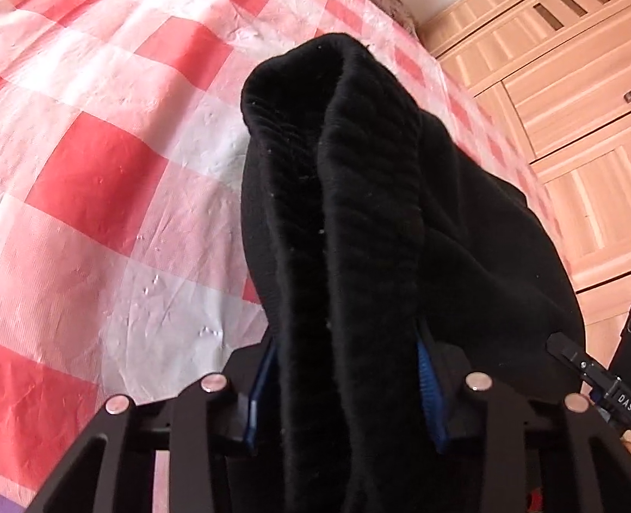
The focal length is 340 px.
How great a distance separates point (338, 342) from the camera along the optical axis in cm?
9.0

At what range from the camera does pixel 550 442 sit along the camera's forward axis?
0.059 meters

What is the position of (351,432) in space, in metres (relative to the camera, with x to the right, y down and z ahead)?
(0.009, 0.049, 0.085)

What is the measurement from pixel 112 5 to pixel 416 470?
0.985 feet

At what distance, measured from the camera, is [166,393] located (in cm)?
12.3

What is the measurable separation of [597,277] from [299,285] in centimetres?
79.0

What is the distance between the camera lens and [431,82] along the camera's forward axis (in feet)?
1.349

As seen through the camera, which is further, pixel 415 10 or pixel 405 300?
pixel 415 10

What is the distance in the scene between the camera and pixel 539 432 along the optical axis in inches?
2.34

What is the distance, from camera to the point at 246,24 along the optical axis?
0.220 m

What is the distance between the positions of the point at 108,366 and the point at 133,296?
0.032 m

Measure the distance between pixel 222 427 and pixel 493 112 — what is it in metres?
1.191

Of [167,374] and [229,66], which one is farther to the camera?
[229,66]

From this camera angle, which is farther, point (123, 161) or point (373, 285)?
point (123, 161)

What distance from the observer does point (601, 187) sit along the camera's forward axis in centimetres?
58.9

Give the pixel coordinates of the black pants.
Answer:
(362, 227)

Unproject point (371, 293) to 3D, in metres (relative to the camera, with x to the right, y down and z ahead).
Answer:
(0.016, 0.011, 0.095)

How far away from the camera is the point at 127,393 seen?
113 millimetres
